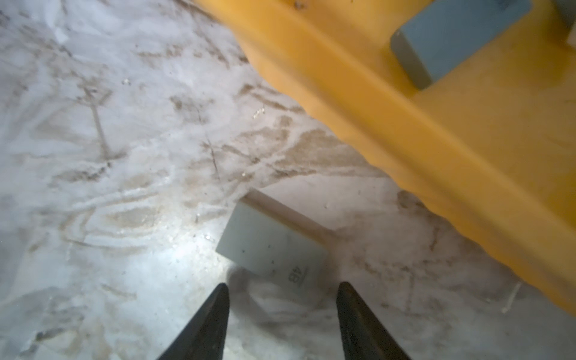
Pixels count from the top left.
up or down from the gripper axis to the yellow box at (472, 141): up
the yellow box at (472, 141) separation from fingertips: 10.5cm
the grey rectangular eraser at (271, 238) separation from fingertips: 2.9cm
